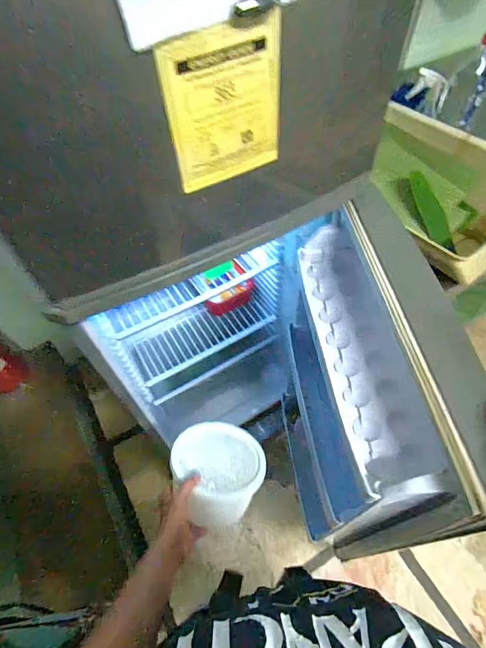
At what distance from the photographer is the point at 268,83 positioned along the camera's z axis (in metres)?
0.37

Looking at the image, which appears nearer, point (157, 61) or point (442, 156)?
point (157, 61)

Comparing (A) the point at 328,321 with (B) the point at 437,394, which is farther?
(A) the point at 328,321

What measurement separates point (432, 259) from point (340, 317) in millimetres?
221

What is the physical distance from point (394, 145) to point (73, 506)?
1.14 meters

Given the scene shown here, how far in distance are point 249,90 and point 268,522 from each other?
1.24 meters

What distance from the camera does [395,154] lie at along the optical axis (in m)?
1.04

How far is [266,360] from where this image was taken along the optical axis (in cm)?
128.9

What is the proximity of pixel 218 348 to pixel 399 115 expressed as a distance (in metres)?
0.81

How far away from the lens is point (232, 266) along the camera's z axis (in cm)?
92.4

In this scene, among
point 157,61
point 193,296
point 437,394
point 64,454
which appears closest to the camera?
point 157,61

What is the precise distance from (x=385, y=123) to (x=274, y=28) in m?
0.83

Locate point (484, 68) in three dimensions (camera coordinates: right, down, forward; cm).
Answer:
(57.7, -60.8, 88.2)

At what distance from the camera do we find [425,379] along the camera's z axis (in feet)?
1.39

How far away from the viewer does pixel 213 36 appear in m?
0.32

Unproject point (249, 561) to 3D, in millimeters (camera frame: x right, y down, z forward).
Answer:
(20, 767, 1155)

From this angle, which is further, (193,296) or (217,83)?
(193,296)

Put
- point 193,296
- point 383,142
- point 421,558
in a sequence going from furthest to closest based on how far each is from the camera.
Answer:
point 421,558, point 383,142, point 193,296

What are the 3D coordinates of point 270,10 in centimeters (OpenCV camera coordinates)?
(2.4, -27.1, 32.6)

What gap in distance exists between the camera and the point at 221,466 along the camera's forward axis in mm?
636

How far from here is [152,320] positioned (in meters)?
0.86

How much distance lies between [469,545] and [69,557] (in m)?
1.20

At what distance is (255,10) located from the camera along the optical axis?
321 mm
